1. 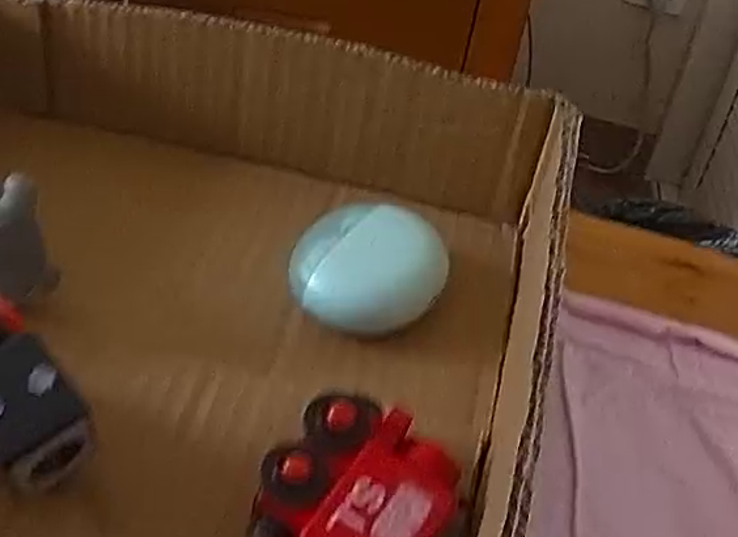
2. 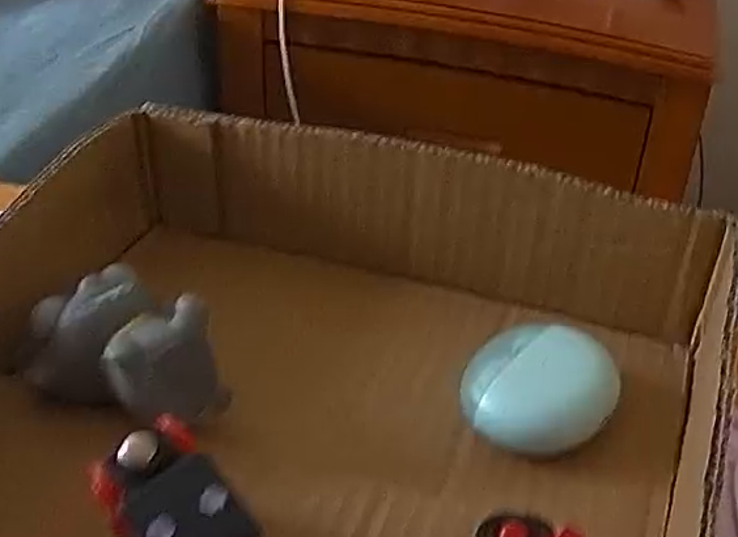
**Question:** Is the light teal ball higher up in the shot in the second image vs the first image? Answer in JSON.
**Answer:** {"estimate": "no"}

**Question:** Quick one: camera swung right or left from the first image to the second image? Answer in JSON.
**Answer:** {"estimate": "left"}

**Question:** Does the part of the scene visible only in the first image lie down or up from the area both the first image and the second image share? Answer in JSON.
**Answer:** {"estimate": "down"}

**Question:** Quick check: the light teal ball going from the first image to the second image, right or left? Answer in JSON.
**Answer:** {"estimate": "right"}

